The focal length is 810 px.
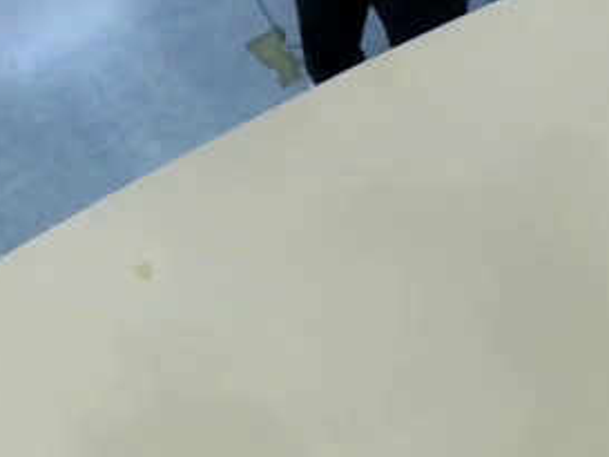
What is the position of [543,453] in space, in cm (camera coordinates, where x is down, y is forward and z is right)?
(19.1, 66.5, 20.9)

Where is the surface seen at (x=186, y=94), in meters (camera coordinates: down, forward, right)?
(-0.349, 2.060, -0.301)

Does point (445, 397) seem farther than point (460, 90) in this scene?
No

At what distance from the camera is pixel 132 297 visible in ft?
2.53

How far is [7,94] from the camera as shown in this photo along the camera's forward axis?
6.983 feet

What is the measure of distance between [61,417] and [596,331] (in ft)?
1.66

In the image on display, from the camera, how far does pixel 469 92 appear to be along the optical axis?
87.1cm

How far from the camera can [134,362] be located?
0.74m

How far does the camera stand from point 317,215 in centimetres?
80.2

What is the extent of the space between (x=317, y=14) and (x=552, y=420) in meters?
1.09

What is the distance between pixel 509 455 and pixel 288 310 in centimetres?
24.2

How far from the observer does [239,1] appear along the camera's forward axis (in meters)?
2.23

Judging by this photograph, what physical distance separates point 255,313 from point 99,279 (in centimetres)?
16.3

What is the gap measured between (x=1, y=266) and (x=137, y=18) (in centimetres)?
156.9

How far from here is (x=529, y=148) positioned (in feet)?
2.72

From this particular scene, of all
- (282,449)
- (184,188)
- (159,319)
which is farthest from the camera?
(184,188)

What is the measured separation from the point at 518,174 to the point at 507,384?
0.23 metres

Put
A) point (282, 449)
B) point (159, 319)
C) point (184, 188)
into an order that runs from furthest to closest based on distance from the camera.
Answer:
1. point (184, 188)
2. point (159, 319)
3. point (282, 449)

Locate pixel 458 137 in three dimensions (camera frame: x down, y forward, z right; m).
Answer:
(-0.098, 0.840, 0.161)

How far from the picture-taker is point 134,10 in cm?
224.6

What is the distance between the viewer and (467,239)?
77.7 centimetres

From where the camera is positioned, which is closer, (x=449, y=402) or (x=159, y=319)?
(x=449, y=402)
